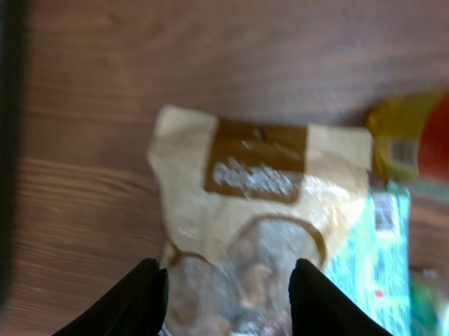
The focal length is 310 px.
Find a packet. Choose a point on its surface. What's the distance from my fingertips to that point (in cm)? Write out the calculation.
Where the fingertips would meet: pixel (215, 276), depth ≈ 9.5 cm
Packet: pixel (265, 187), depth ≈ 21.1 cm
Forward = object depth - fingertip depth = 21.1 - 9.5 = 11.6 cm
Right of the fingertips ≈ 3.3 cm
Down from the fingertips ≈ -2.1 cm
Distance = sqrt(forward^2 + right^2 + down^2) = sqrt(11.6^2 + 3.3^2 + (-2.1)^2) = 12.2 cm
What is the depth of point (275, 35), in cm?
22.8
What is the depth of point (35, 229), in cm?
26.7
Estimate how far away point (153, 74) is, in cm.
24.0
